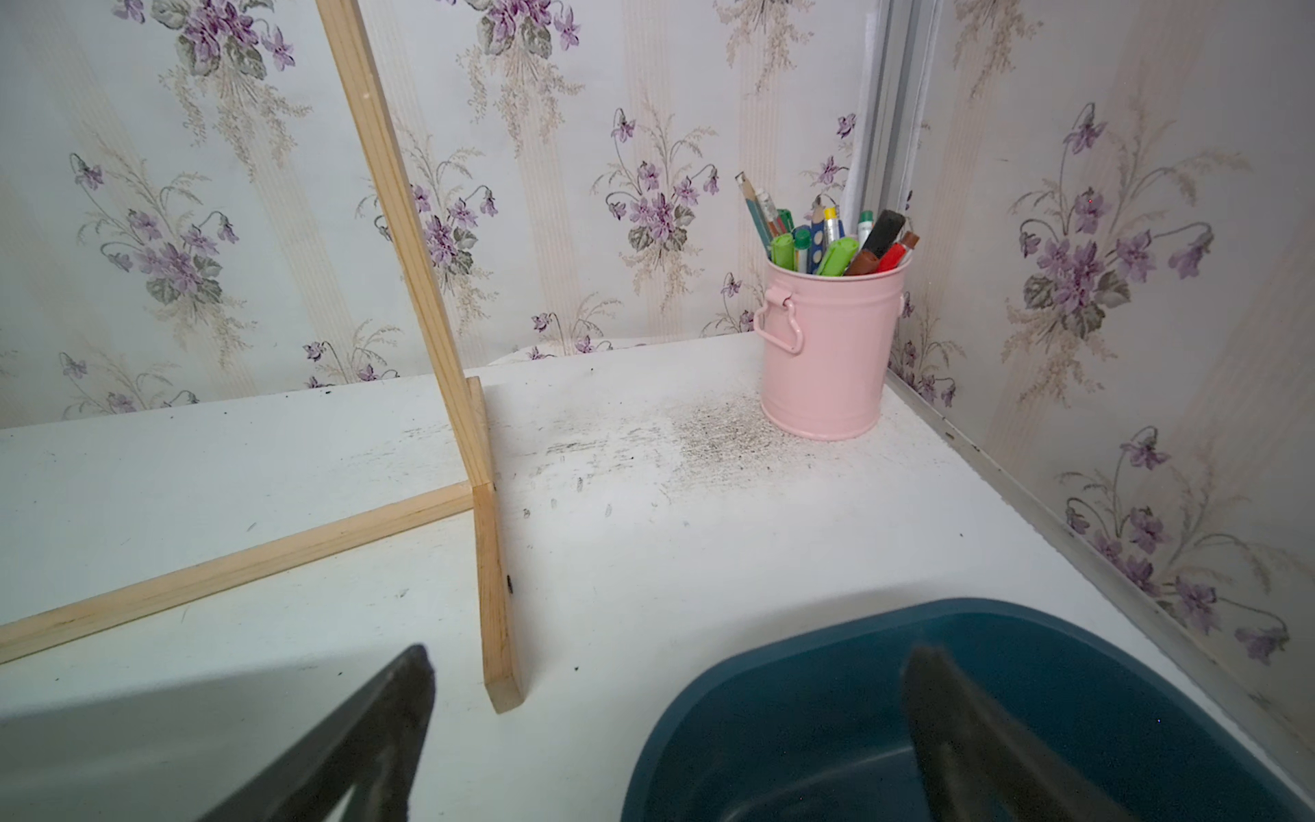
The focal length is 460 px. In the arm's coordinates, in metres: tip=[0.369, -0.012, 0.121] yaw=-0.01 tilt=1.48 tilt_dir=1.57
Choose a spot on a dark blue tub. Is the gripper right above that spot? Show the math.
Dark blue tub: pixel (817, 711)
Spot straight below the gripper: below the image
Offset right in the image ≈ 0.047 m
Offset up in the image ≈ 0.030 m
Image right, in the arm's axes = (cos(yaw), sin(yaw)) = (cos(-0.01), sin(-0.01)) = (1.000, -0.010)
Image up, in the arm's axes = (-sin(yaw), cos(yaw)) = (0.010, 1.000)
Move = offset right × image right + offset up × image up = 0.047 × (1.000, -0.010) + 0.030 × (0.010, 1.000) = (0.047, 0.030) m
New position = tip + move = (0.369, -0.012) + (0.047, 0.030) = (0.416, 0.018) m
Distance to move = √(0.047² + 0.030²) = 0.056 m
Lined up (within 0.02 m)? 0.056 ≥ 0.02, so no
